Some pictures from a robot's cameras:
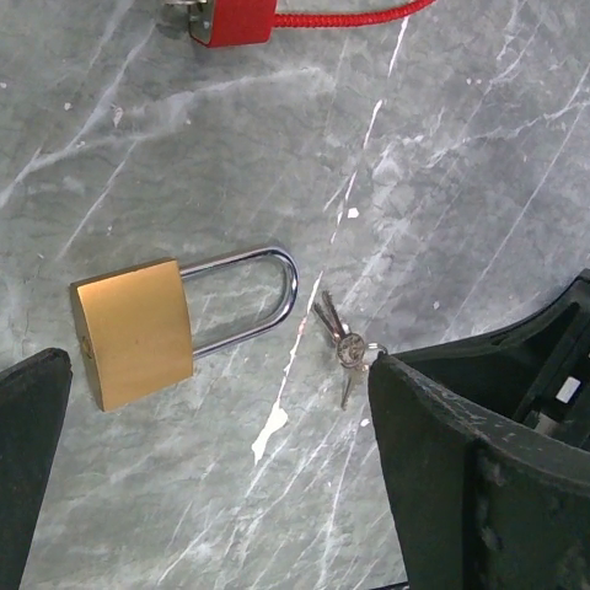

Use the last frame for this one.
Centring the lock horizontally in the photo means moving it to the right.
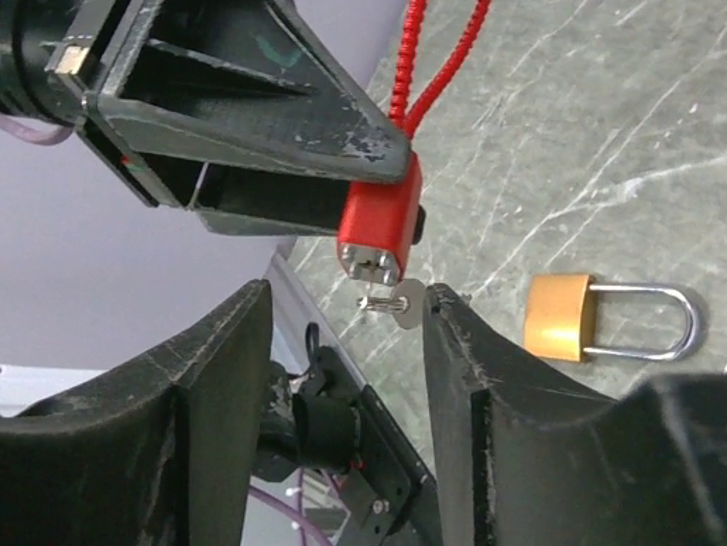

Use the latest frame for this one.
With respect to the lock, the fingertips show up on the left side of the frame.
